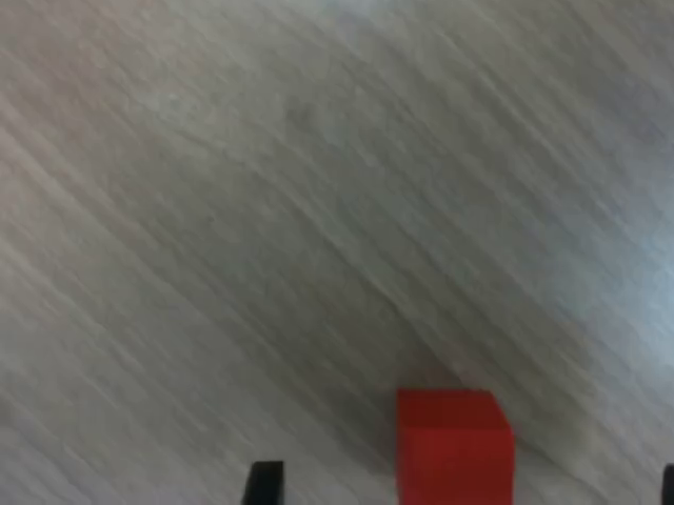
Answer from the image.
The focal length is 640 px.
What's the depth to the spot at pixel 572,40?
157 mm
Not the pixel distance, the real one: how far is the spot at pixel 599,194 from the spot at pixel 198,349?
110 mm
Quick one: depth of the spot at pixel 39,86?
161 mm
